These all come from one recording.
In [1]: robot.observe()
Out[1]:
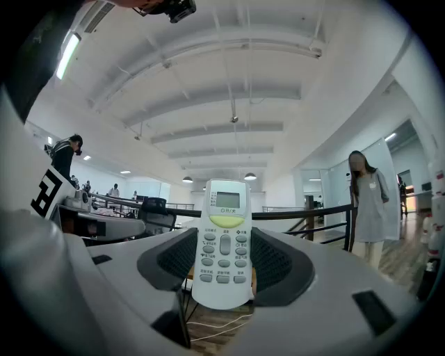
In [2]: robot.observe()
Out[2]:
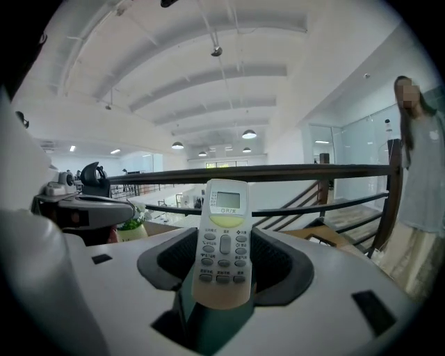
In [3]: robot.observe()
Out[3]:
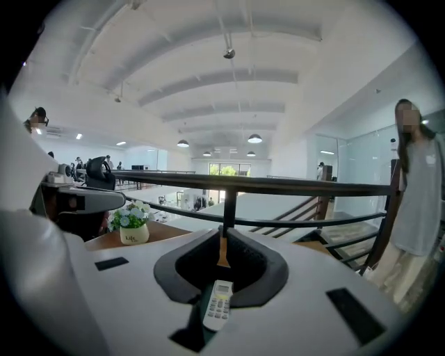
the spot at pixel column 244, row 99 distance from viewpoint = 3.27 metres
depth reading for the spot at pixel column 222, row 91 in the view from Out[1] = 2.22 metres
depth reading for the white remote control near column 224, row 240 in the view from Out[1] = 0.09 metres
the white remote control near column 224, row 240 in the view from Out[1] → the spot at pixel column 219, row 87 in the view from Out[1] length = 3.04 metres
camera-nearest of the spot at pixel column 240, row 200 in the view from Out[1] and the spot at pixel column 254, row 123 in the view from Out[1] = the spot at pixel column 240, row 200 in the view from Out[1]
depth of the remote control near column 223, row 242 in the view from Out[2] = 0.11 metres
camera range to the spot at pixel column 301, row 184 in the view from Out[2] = 1.73 metres
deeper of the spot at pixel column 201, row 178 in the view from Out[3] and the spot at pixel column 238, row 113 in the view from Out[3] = the spot at pixel column 238, row 113 in the view from Out[3]
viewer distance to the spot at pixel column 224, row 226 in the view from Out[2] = 0.11 metres
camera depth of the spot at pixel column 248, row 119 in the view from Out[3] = 4.41 metres
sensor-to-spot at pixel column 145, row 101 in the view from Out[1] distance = 2.24 metres
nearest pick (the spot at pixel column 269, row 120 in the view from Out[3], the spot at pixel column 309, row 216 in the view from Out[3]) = the spot at pixel column 309, row 216 in the view from Out[3]
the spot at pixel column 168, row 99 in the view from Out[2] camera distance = 3.03 metres
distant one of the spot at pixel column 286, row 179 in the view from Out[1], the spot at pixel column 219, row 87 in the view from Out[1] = the spot at pixel column 286, row 179 in the view from Out[1]
